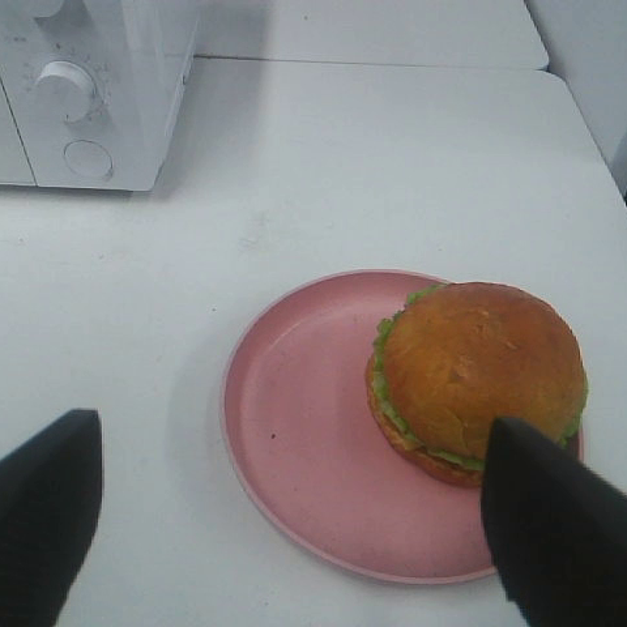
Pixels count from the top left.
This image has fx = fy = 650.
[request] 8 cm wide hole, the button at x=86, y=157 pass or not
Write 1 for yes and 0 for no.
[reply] 1
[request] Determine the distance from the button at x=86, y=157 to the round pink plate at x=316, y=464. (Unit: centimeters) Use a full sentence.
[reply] The distance of the button at x=86, y=157 from the round pink plate at x=316, y=464 is about 29.2 cm.
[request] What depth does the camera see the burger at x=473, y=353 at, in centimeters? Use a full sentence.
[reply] Looking through the camera, the burger at x=473, y=353 is about 31.2 cm away.
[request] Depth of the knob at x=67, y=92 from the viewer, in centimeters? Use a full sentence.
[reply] The depth of the knob at x=67, y=92 is 44.1 cm.
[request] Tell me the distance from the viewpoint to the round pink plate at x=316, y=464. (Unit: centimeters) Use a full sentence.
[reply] Looking through the camera, the round pink plate at x=316, y=464 is about 37.0 cm away.
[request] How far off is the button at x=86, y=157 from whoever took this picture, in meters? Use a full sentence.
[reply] The range from the camera to the button at x=86, y=157 is 0.498 m.
